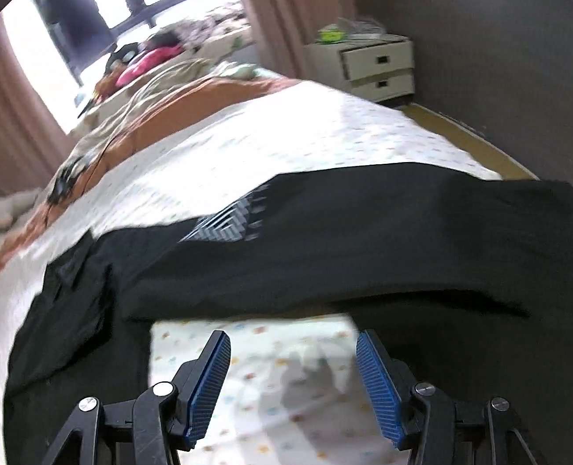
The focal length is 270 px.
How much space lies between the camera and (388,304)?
16.4cm

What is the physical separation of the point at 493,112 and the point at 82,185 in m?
1.467

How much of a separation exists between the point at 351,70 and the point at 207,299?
1.165 meters

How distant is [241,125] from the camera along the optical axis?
21.05 inches

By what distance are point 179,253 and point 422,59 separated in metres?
1.355

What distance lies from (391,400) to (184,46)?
1649mm

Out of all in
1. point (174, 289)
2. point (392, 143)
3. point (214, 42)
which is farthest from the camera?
point (214, 42)

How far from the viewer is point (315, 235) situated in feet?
0.724

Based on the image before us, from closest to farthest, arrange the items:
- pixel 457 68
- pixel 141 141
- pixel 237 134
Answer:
pixel 237 134 < pixel 141 141 < pixel 457 68

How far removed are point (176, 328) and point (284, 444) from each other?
16.0 cm

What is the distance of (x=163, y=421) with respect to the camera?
2.20 inches

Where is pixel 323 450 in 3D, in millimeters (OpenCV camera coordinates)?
(26, 153, 146)

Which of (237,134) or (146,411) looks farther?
(237,134)

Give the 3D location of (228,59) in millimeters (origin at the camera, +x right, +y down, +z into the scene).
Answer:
(-311, -954, 1242)

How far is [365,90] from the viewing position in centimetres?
111.5

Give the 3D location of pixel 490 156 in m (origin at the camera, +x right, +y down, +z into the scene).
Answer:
(0.816, -0.339, 0.847)

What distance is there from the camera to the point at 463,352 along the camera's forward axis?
0.454 feet

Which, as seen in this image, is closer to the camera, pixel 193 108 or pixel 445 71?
pixel 193 108

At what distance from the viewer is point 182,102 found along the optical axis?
2.024 feet

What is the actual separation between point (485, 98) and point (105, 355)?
53.87 inches

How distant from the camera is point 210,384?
0.081 m

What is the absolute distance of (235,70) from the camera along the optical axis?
0.822 m

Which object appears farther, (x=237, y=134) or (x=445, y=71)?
(x=445, y=71)
